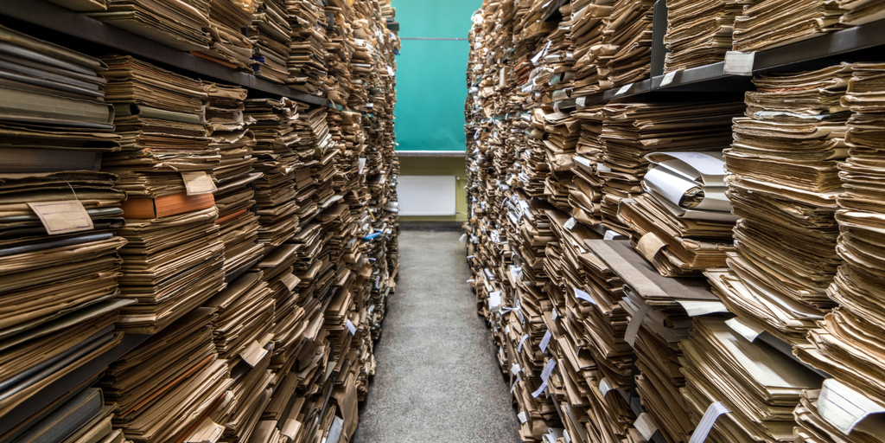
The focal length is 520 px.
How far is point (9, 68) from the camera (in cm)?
72.1
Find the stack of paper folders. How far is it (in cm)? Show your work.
Position in the image: (786, 201)
Opposite edges: (771, 331), (800, 73)
Span in the image = √((800 − 771)² + (331 − 73)²) = 260 px
Physical span ≈ 40.7 cm
Depth = focal length × physical span / span in the image = 520 × 40.7 / 260 = 81.4 cm
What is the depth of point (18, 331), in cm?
72.5
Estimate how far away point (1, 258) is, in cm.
71.0
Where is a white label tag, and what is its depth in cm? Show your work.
Position in the image: (62, 216)
Opposite edges: (28, 207), (91, 221)
Span in the image = √((91 − 28)² + (221 − 207)²) = 65 px
Physical span ≈ 9.8 cm
Depth = focal length × physical span / span in the image = 520 × 9.8 / 65 = 78.4 cm
